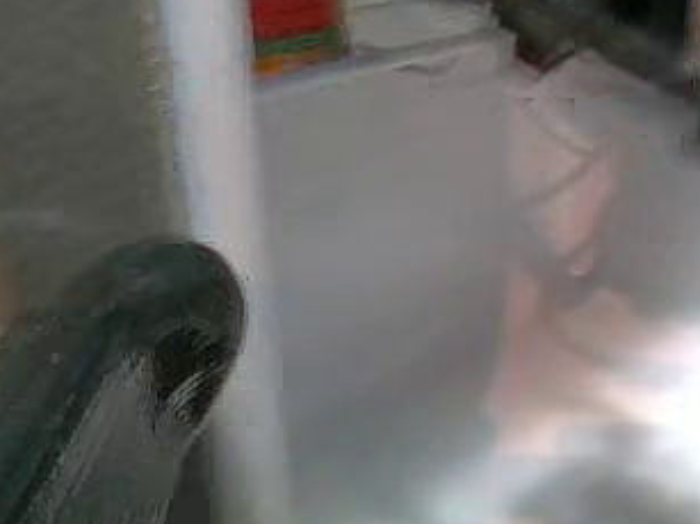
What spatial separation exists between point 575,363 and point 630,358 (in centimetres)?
2.8

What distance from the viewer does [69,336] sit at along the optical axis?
76mm

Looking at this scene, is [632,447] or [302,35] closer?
[302,35]

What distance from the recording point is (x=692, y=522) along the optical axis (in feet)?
1.115

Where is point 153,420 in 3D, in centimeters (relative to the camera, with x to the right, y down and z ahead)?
(-1.7, 1.4, 8.6)

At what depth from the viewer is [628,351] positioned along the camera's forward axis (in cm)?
44.3

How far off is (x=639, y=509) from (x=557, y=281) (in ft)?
0.526

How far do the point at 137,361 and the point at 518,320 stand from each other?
39.9cm

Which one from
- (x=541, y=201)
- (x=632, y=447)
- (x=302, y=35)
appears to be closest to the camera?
(x=302, y=35)

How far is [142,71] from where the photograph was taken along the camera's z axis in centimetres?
9.1

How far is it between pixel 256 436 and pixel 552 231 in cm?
38.9

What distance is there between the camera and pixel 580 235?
0.488 m

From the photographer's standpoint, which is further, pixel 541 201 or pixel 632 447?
pixel 541 201

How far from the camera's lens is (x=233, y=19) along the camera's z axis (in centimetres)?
9.8

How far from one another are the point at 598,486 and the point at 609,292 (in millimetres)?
147

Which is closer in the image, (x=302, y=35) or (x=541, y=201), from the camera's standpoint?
(x=302, y=35)

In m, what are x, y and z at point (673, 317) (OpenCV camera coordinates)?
(0.165, 0.029, 0.463)

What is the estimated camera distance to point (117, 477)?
7.6 cm

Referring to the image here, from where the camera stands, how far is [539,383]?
42.3cm

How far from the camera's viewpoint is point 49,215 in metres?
0.094

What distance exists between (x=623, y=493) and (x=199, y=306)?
0.989ft

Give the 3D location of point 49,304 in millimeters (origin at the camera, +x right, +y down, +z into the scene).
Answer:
(-26, 4, 85)

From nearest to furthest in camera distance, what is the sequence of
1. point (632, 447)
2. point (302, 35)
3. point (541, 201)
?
point (302, 35)
point (632, 447)
point (541, 201)
